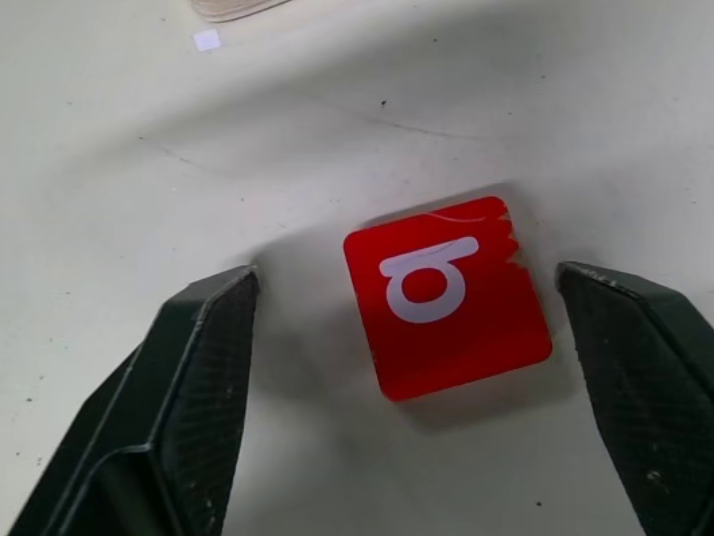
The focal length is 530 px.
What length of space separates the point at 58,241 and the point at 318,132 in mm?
58

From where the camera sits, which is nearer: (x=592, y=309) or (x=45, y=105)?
(x=592, y=309)

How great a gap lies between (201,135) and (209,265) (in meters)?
0.028

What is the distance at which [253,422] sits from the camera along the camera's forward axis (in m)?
0.102

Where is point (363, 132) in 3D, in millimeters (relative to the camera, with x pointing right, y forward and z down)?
(1, 112, -29)

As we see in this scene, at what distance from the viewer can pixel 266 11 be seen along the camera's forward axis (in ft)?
0.375

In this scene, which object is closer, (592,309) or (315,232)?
(592,309)

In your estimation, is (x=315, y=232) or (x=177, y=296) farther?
(x=315, y=232)

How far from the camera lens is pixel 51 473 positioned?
0.058m

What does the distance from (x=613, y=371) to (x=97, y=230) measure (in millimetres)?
100

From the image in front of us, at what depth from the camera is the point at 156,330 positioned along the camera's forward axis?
0.072 m

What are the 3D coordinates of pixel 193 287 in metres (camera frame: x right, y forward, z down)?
(-0.027, 0.088, 0.003)

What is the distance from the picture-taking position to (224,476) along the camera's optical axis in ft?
0.251

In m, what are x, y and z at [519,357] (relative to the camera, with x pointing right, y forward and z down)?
(0.029, 0.095, 0.016)

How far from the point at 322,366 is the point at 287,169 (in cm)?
4.1

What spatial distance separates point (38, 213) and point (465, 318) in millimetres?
89

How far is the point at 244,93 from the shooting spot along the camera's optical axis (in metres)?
0.113

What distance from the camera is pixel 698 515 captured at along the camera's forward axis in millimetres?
63

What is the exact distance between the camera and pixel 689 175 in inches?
4.30

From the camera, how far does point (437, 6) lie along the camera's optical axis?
115 millimetres

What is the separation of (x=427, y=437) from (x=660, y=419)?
0.139ft
